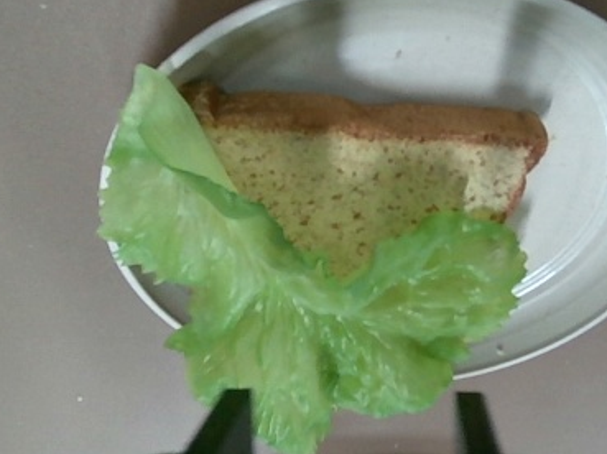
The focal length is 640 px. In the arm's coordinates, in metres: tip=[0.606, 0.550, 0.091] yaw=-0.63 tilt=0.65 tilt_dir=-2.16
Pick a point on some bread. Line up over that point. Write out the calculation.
Bread: pixel (362, 168)
Going straight down, the gripper lands at: (357, 235)
Offset right in the image ≈ 0.003 m
Offset up in the image ≈ 0.026 m
Image right, in the arm's axes = (cos(yaw), sin(yaw)) = (cos(-0.63), sin(-0.63)) = (0.808, -0.589)
Image up, in the arm's axes = (-sin(yaw), cos(yaw)) = (0.589, 0.808)
Move = offset right * image right + offset up * image up = 0.003 * (0.808, -0.589) + 0.026 * (0.589, 0.808) = (0.018, 0.019) m
Goal = tip + move = (0.606, 0.550) + (0.018, 0.019) = (0.624, 0.569) m
Distance to move = sqrt(0.018^2 + 0.019^2) = 0.026 m
Lined up to begin with (within 0.02 m)? 0.026 >= 0.02, so no
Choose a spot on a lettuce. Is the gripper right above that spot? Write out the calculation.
Lettuce: pixel (315, 321)
Going straight down, the gripper lands at: (357, 235)
Offset right in the image ≈ -0.015 m
Offset up in the image ≈ -0.022 m
Image right, in the arm's axes = (cos(yaw), sin(yaw)) = (cos(-0.63), sin(-0.63)) = (0.808, -0.589)
Image up, in the arm's axes = (-sin(yaw), cos(yaw)) = (0.589, 0.808)
Move = offset right * image right + offset up * image up = -0.015 * (0.808, -0.589) + (-0.022) * (0.589, 0.808) = (-0.025, -0.009) m
Goal = tip + move = (0.606, 0.550) + (-0.025, -0.009) = (0.581, 0.541) m
Distance to move = sqrt((-0.025)^2 + (-0.009)^2) = 0.027 m
Lined up (within 0.02 m)? 0.027 >= 0.02, so no
